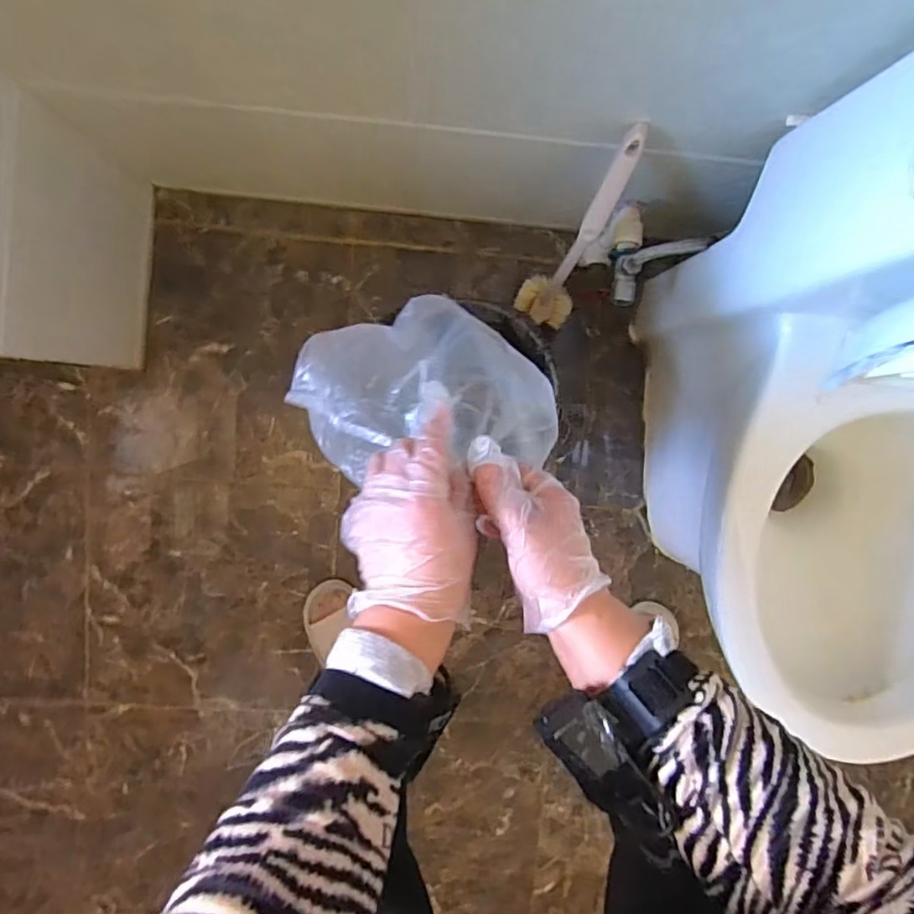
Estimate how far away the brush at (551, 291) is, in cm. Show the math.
Opposite edges: (648, 124), (522, 314)
True span parallel to the image plane ≈ 28.9 cm
Span in the image = √((648 − 522)² + (314 − 124)²) = 228 px
Focal length ≈ 590 px
Depth = focal length × true span ÷ span in the image = 590 × 28.9 ÷ 228 = 74.8 cm
